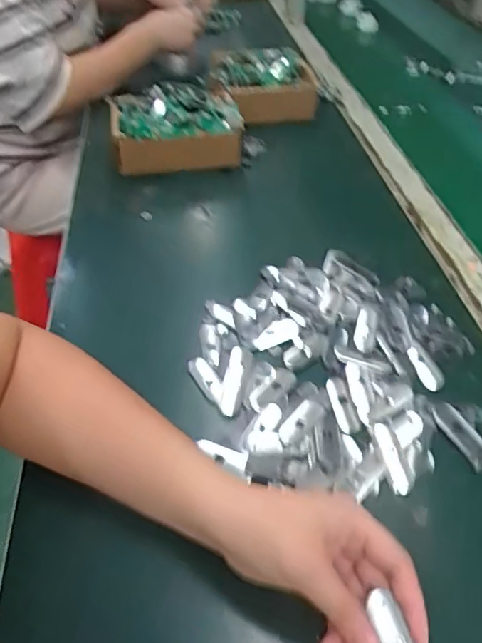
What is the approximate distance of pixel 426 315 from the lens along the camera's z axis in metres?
0.526

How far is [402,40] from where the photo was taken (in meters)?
1.118

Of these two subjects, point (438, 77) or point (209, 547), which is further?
point (438, 77)

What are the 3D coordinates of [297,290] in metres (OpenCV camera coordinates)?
(0.055, -0.030, 0.551)

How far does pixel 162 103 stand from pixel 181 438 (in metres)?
0.487

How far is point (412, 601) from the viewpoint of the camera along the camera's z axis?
31.6 centimetres

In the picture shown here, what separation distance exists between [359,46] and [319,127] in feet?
1.671

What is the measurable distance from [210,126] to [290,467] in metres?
0.460

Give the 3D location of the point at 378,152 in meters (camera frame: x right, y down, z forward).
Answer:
(0.187, -0.229, 0.765)

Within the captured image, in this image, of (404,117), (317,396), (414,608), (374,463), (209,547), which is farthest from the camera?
(404,117)

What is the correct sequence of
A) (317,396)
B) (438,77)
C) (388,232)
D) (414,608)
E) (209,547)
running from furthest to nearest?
(438,77)
(388,232)
(317,396)
(209,547)
(414,608)

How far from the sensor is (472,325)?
53.3 centimetres

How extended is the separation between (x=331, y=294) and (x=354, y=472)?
0.622 ft

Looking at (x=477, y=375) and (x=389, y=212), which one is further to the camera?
(x=389, y=212)

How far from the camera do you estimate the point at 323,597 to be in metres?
0.317

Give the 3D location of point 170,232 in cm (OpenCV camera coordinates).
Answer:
(-10.1, -12.8, 80.6)

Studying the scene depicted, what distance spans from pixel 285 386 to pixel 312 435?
0.169 feet

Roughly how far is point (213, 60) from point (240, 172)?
236 mm

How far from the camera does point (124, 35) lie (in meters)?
0.963

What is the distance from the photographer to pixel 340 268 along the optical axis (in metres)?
0.579

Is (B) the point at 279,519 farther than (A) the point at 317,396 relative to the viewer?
No

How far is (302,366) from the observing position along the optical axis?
48.7 centimetres

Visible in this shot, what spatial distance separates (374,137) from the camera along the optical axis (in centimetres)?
78.1
